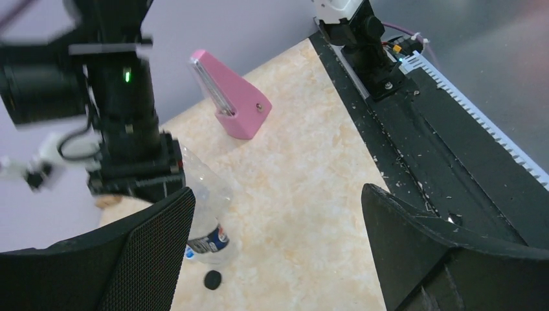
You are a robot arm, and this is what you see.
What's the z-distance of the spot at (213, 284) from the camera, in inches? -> Approximately 18.2 in.
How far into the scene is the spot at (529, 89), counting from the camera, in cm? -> Approximately 39.1 cm.
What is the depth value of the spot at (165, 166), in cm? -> Approximately 32.3 cm.
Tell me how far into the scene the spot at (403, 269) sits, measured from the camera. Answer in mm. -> Approximately 101 mm.
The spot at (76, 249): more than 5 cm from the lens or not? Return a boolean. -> True
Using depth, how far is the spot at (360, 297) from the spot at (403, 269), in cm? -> Approximately 29.5 cm.
